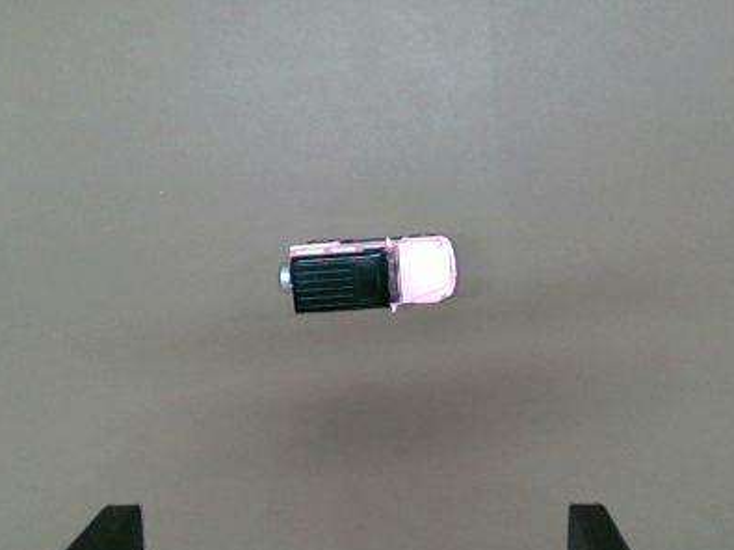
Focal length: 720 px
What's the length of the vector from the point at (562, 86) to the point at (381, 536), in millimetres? 395 millimetres
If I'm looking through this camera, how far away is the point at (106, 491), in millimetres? 617 millimetres
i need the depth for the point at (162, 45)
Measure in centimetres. 55.2 centimetres
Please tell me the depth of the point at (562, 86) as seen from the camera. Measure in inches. 21.3 inches
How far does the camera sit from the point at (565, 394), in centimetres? 58.3 centimetres
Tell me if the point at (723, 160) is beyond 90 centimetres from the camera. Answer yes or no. no
